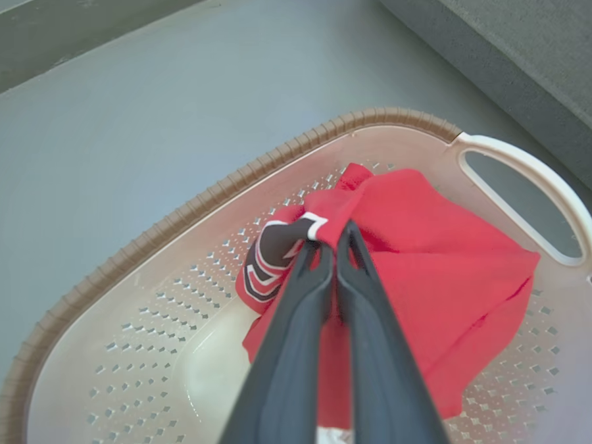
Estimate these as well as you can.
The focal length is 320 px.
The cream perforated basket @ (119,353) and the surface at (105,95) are thirty-one centimetres apart.
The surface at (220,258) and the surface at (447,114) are thirty-four centimetres apart.
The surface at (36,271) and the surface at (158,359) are sixteen centimetres apart.
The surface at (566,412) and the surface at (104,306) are twenty-six centimetres apart.
